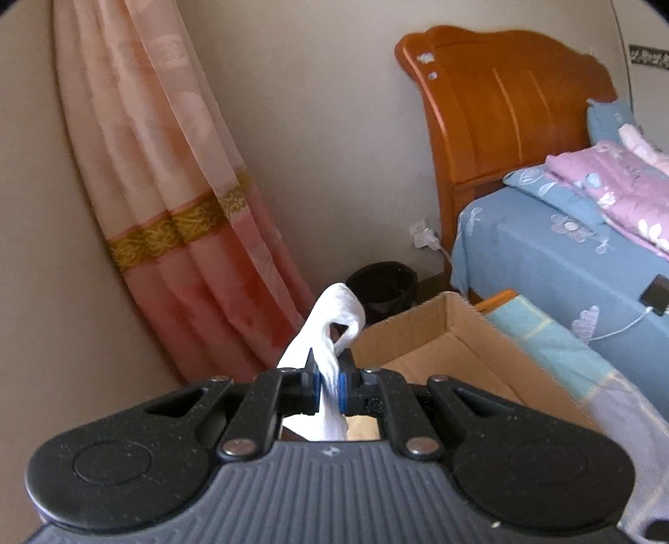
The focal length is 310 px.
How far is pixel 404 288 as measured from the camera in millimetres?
1095

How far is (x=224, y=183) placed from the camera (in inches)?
21.42

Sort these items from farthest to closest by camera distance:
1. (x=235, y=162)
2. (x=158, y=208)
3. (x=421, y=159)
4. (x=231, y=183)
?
(x=421, y=159) → (x=235, y=162) → (x=231, y=183) → (x=158, y=208)

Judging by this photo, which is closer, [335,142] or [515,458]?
[515,458]

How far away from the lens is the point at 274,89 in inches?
31.52

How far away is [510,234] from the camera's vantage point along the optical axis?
0.769 metres

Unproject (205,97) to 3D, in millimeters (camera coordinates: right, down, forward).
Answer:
(-253, -370, 511)

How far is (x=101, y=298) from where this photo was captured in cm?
40.8

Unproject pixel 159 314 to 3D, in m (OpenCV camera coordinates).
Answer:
(-0.332, 0.064, 0.536)

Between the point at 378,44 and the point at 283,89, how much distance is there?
36.8cm

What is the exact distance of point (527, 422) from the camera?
2.41 inches

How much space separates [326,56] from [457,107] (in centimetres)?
45.1

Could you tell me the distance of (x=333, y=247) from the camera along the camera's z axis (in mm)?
1089

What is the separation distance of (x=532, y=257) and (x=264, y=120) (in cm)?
86.2

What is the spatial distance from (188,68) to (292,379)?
610 mm

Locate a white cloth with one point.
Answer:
(330, 331)

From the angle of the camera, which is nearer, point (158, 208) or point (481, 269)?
point (158, 208)

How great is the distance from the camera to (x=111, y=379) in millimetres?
352
